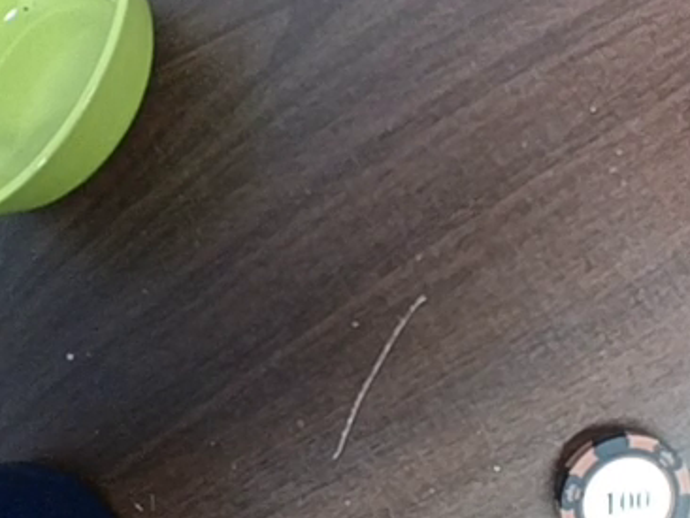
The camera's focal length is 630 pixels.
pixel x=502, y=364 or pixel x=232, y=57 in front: pixel x=502, y=364
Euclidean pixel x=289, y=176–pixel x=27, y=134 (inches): 4.1
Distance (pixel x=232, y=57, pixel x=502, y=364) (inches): 5.3
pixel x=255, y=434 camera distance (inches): 7.5
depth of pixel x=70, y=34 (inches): 8.5
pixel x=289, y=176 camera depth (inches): 7.8
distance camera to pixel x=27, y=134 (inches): 8.4
